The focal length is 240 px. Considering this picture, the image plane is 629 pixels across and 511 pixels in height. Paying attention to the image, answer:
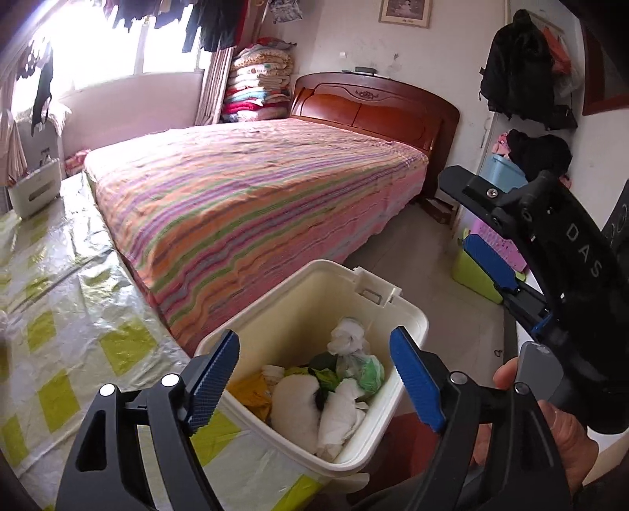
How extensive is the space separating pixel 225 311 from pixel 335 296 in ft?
0.758

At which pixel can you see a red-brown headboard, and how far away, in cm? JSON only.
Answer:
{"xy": [374, 106], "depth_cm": 173.4}

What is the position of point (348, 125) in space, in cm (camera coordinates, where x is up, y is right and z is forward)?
(126.1, 30.5, 188.8)

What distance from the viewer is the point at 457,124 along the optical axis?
147.2 cm

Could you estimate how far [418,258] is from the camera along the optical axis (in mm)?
1286

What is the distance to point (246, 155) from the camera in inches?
28.13

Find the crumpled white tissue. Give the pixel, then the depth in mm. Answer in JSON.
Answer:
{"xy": [338, 413], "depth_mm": 217}

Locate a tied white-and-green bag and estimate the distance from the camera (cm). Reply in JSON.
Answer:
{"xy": [358, 362], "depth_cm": 26.9}

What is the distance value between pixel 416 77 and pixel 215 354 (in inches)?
91.88

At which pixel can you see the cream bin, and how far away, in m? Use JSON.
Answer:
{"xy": [409, 315], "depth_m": 0.265}

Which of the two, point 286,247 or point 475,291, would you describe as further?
point 475,291

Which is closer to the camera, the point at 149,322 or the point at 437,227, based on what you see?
the point at 149,322

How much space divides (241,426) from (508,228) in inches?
7.82

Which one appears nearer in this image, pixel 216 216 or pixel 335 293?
pixel 335 293

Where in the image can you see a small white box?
(35, 193)

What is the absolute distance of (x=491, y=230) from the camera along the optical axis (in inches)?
35.55

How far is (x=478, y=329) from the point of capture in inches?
34.80

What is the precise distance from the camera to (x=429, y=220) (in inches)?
68.62

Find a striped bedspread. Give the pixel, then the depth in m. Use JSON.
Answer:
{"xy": [252, 204], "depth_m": 0.439}

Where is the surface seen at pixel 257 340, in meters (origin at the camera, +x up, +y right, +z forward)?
(-0.078, -0.060, 0.243)

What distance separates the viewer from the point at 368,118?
1780mm

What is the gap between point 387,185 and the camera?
987mm

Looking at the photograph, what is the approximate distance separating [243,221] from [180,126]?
2708mm
